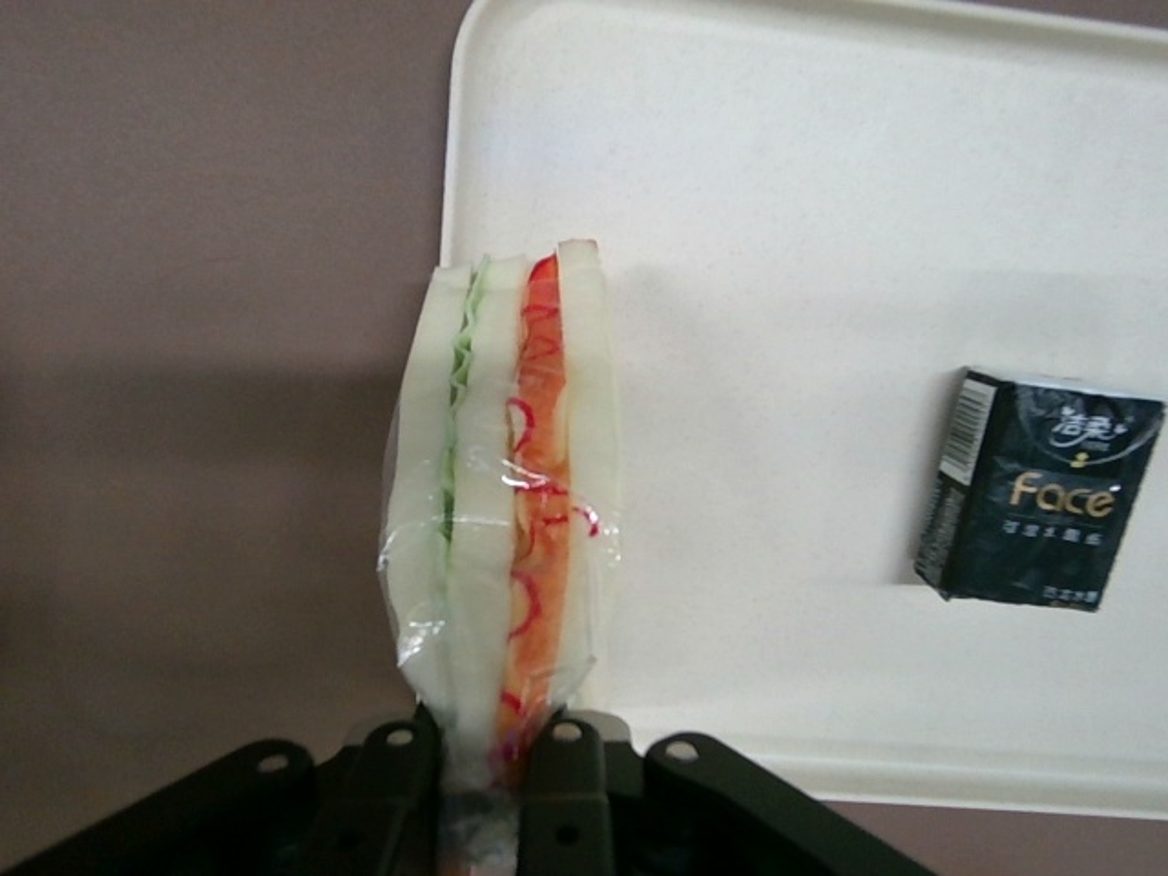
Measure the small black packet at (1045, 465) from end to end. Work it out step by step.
Physical span ≈ 7.2 cm
Opposite edges: (1012, 602), (1066, 380)
Span in pixels = √((1066 − 1012)² + (602 − 380)²) = 228 px
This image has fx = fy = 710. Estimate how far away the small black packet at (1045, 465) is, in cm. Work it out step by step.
Depth = focal length × physical span ÷ span in pixels = 710 × 7.2 ÷ 228 = 22.4 cm
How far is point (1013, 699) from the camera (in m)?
0.270
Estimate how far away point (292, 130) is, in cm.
21.0
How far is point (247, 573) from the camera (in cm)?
24.5
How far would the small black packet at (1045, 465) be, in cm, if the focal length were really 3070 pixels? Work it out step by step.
Depth = focal length × physical span ÷ span in pixels = 3070 × 7.2 ÷ 228 = 96.9 cm
